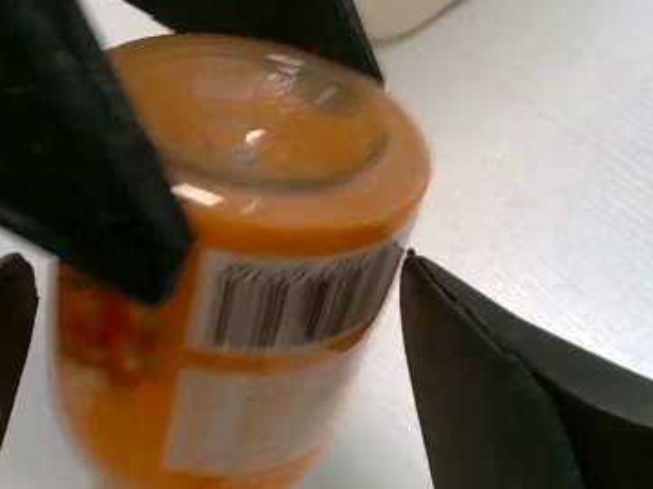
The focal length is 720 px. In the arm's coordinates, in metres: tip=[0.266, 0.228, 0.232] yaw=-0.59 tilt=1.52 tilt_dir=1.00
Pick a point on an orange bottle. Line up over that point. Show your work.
Orange bottle: at (199, 400)
Where the gripper would land: (216, 272)
Error right in the picture: about 0.005 m (as if seen from straight overhead; perspective puts the point's pixel left of the landing spot)
Error up in the picture: about -0.034 m
Picture right, in the arm's axes = (cos(yaw), sin(yaw)) = (cos(-0.59), sin(-0.59)) = (0.831, -0.556)
Picture up, in the arm's axes = (-sin(yaw), cos(yaw)) = (0.556, 0.831)
Move = error right * picture right + error up * picture up = 0.005 * (0.831, -0.556) + (-0.034) * (0.556, 0.831) = (-0.015, -0.031) m
New position = tip + move = (0.266, 0.228) + (-0.015, -0.031) = (0.251, 0.197) m
Length of the move = sqrt((-0.015)^2 + (-0.031)^2) = 0.034 m
Lined up before the move (within 0.02 m)? 0.034 >= 0.02, so no
